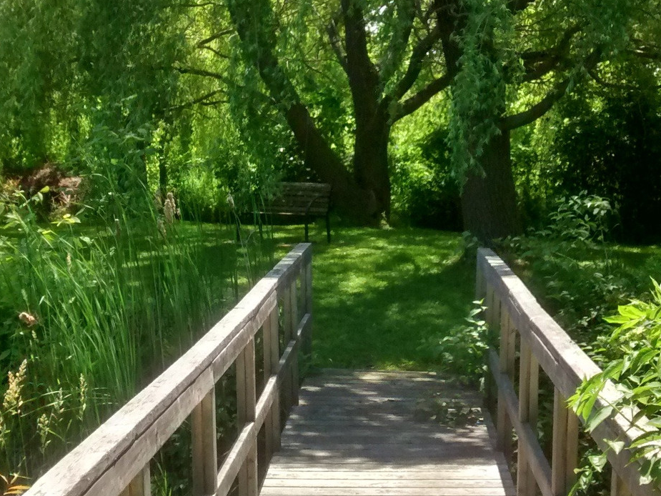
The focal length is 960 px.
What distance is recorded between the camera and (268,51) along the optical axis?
7.62 meters

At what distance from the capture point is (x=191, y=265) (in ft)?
15.7

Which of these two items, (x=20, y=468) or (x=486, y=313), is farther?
(x=486, y=313)

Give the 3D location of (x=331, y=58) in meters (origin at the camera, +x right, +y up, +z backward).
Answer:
(0.02, 2.77, -14.03)

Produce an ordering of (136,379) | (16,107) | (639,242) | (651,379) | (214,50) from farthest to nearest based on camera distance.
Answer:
(639,242)
(214,50)
(16,107)
(136,379)
(651,379)

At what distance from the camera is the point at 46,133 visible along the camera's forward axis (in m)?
12.7

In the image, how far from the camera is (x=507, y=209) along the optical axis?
9802 millimetres

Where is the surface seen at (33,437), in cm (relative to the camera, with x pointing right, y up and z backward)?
(-139, -88, -445)

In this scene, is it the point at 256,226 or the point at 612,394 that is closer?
the point at 612,394

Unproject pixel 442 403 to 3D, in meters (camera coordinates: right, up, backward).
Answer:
(0.65, -0.90, -5.51)

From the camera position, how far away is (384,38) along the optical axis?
25.3 feet

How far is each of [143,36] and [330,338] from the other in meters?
3.11

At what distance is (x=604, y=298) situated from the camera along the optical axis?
17.9 ft

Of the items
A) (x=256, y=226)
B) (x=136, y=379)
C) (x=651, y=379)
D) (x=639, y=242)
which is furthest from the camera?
(x=639, y=242)

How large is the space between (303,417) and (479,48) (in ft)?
10.8

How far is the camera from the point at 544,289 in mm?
6072

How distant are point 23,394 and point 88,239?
829 millimetres

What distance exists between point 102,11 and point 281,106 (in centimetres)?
189

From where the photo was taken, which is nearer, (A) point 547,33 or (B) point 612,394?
(B) point 612,394

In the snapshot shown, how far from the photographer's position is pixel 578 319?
210 inches

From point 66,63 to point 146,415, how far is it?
7845 millimetres

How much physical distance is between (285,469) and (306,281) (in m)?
1.79

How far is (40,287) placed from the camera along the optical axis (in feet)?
15.5
